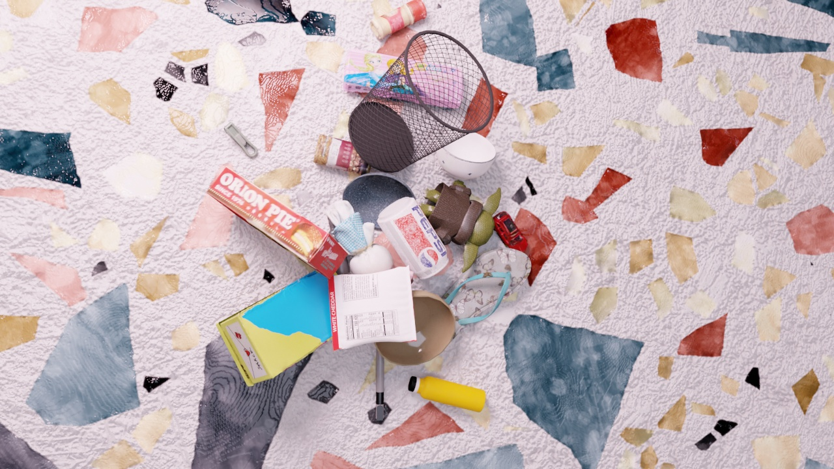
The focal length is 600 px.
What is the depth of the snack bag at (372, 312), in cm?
101.4
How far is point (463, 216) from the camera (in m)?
1.09
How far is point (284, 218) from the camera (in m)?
0.99
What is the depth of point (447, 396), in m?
1.11
